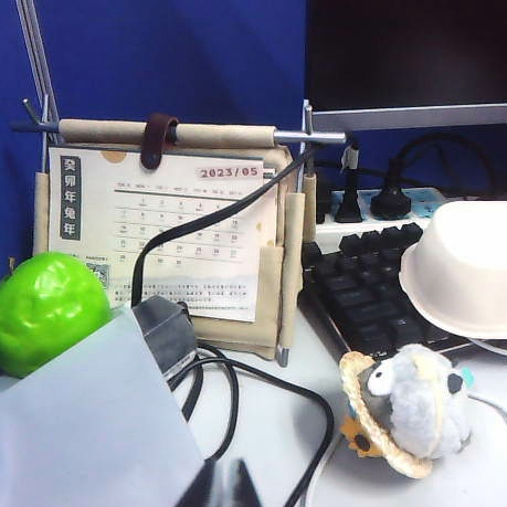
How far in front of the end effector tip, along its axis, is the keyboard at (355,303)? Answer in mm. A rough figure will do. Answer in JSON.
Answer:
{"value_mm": 236}
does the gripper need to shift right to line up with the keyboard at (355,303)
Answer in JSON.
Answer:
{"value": true}
